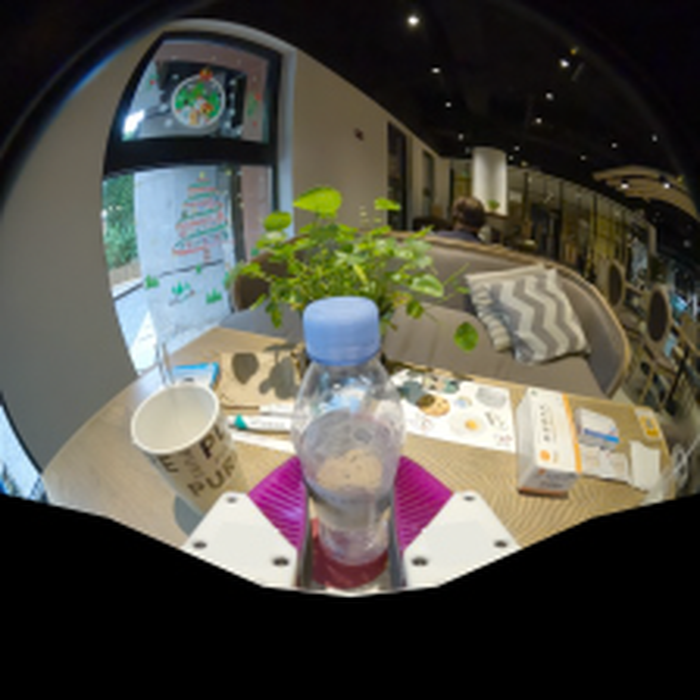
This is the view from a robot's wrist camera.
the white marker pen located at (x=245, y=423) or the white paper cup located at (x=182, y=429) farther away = the white marker pen
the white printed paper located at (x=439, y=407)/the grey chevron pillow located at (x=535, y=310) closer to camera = the white printed paper
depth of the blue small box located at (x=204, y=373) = 41.2 cm
